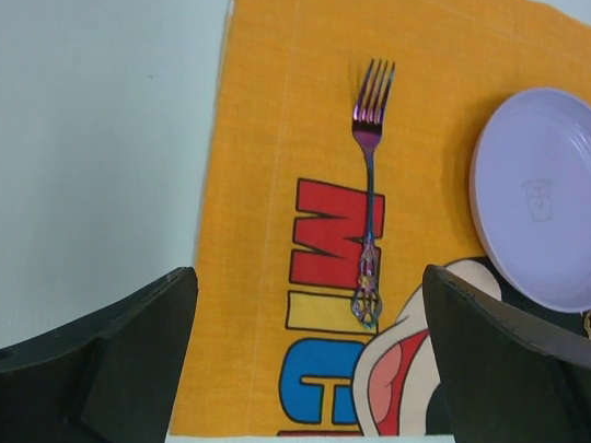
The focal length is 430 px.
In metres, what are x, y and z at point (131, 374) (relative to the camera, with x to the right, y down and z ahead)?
(-0.037, 0.035, 0.097)

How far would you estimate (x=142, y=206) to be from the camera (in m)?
0.28

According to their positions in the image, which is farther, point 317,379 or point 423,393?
point 423,393

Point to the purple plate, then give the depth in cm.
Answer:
(552,195), 39.3 cm

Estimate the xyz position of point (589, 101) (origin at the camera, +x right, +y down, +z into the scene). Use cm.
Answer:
(30.8, -12.6, 43.7)

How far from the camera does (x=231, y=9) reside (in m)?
0.32

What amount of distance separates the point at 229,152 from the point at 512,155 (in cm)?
25.6

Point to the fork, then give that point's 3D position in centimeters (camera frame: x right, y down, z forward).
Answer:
(368, 178), at (5.7, -3.3, 33.2)

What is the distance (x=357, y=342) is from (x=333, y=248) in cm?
7.1

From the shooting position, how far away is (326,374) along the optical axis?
301 millimetres

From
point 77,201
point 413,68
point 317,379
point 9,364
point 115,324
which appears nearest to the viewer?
point 9,364

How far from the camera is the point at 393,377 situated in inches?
12.49

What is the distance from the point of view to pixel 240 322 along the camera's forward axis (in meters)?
0.29

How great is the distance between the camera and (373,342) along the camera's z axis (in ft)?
1.03

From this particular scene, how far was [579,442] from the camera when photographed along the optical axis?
0.06 meters

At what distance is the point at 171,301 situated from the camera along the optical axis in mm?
124

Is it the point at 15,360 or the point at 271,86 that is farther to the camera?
the point at 271,86

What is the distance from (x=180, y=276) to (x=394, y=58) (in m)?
0.30

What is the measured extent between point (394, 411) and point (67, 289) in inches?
9.43
